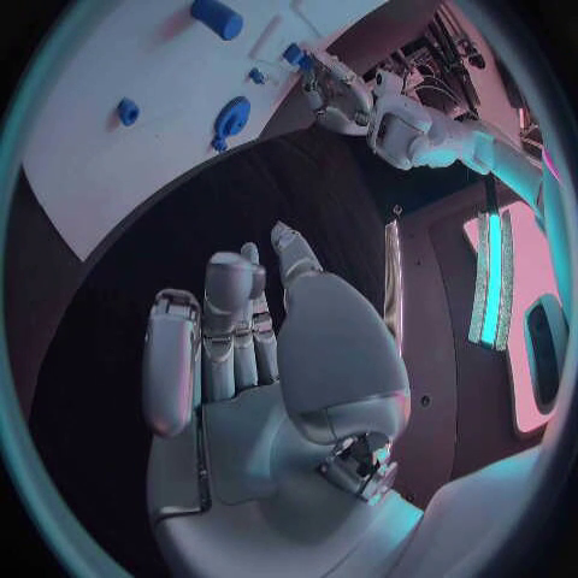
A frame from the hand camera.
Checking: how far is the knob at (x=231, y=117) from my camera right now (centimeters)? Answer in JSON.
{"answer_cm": 16.8}
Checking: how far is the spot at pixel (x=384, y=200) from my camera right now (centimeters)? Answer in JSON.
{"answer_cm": 218.4}
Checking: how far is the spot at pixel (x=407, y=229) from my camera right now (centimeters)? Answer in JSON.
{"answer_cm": 200.6}
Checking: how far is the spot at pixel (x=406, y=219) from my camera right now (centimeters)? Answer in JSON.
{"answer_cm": 209.6}
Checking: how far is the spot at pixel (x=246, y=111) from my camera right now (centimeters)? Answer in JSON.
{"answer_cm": 17.9}
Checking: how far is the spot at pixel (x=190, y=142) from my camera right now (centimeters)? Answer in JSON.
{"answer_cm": 15.8}
